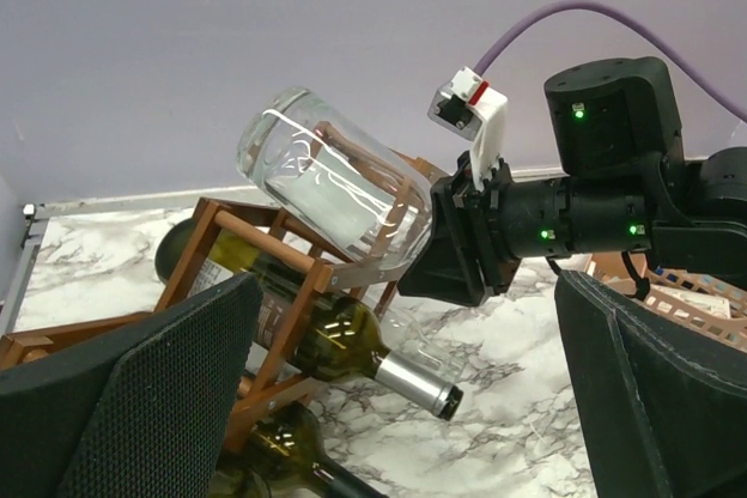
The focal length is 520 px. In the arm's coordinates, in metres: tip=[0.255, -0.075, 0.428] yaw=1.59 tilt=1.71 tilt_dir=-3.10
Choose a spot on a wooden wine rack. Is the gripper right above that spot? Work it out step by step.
Wooden wine rack: pixel (333, 275)
Spot straight below the gripper: below the image
Error right in the image ~ -0.036 m
Error up in the image ~ 0.159 m
Image right, in the arm's axes = (cos(yaw), sin(yaw)) = (cos(1.59), sin(1.59)) = (-0.019, 1.000)
Image up, in the arm's axes = (-sin(yaw), cos(yaw)) = (-1.000, -0.019)
Move = error right * image right + error up * image up = -0.036 * (-0.019, 1.000) + 0.159 * (-1.000, -0.019) = (-0.158, -0.039) m
Target = tip + move = (0.255, -0.075) + (-0.158, -0.039) = (0.097, -0.114) m
Distance to move = sqrt((-0.158)**2 + (-0.039)**2) = 0.163 m
Lined up (within 0.02 m)? 0.163 >= 0.02, so no
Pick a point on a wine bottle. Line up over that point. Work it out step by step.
Wine bottle: pixel (340, 353)
Spot straight below the gripper: below the image
Error right in the image ~ -0.025 m
Error up in the image ~ 0.136 m
Image right, in the arm's axes = (cos(yaw), sin(yaw)) = (cos(1.59), sin(1.59)) = (-0.019, 1.000)
Image up, in the arm's axes = (-sin(yaw), cos(yaw)) = (-1.000, -0.019)
Move = error right * image right + error up * image up = -0.025 * (-0.019, 1.000) + 0.136 * (-1.000, -0.019) = (-0.136, -0.028) m
Target = tip + move = (0.255, -0.075) + (-0.136, -0.028) = (0.119, -0.103) m
Distance to move = sqrt((-0.136)**2 + (-0.028)**2) = 0.139 m
Already lined up (within 0.02 m)? 0.139 >= 0.02, so no
